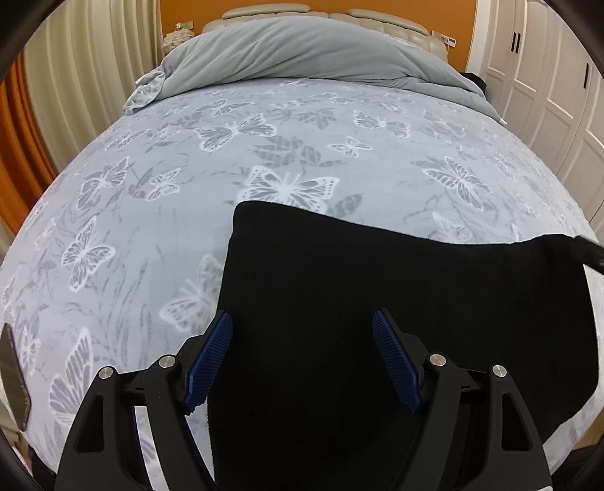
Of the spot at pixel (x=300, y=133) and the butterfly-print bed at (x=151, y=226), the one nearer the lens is the butterfly-print bed at (x=151, y=226).
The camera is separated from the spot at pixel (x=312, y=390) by five inches.
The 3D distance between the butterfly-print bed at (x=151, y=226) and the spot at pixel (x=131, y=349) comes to five inches.
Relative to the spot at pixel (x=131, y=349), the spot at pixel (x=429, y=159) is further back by seven inches.
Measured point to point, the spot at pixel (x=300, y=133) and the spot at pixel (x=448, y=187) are ten inches apart.
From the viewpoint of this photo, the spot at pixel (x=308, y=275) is six inches away.
